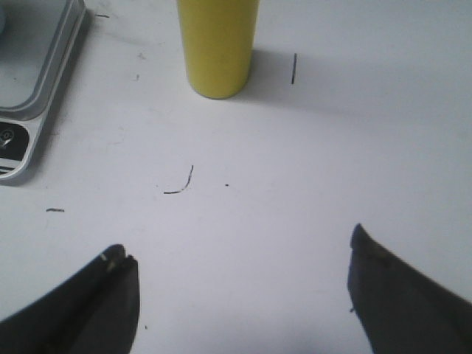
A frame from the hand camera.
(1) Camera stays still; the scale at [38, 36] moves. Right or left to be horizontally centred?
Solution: Right.
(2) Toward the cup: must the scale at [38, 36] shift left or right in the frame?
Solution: Right.
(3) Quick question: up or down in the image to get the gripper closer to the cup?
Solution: Up.
